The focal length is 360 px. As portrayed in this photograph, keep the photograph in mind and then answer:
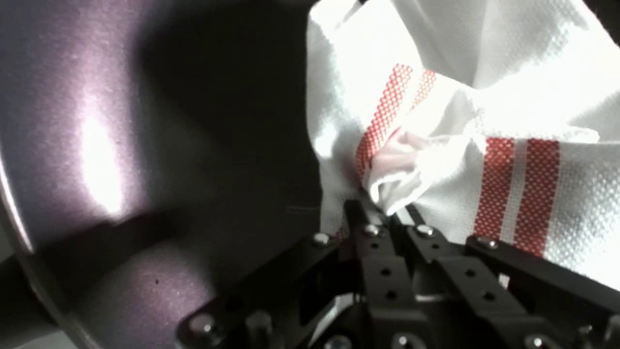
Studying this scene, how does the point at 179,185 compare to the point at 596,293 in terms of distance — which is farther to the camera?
the point at 179,185

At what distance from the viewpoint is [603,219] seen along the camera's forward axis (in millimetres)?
137

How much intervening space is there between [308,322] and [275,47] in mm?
118

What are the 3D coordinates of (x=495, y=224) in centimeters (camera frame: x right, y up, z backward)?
(8.1, -2.1, -15.5)

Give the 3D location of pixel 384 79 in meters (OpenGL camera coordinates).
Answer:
(0.031, 0.040, -0.148)

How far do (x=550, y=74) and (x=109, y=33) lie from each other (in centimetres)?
19.0

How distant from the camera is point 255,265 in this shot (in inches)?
7.48

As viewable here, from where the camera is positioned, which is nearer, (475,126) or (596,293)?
(596,293)

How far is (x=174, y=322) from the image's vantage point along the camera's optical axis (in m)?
0.183

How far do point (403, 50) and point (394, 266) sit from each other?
100mm

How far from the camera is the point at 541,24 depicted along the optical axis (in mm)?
147

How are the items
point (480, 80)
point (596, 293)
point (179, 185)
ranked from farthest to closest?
point (179, 185)
point (480, 80)
point (596, 293)

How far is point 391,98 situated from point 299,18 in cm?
5.6

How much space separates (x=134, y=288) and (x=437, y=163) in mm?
154

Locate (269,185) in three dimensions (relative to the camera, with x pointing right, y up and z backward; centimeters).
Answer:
(-2.1, -0.5, -18.0)

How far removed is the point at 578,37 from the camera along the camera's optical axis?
0.145 meters

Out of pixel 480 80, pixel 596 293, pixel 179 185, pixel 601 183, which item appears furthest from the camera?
pixel 179 185

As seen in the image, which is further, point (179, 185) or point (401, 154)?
point (179, 185)

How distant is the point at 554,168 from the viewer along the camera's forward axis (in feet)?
0.479

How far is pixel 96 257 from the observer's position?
0.538 feet

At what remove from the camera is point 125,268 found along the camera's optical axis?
0.172 meters

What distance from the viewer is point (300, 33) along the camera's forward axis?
161mm

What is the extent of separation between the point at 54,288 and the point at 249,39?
138mm
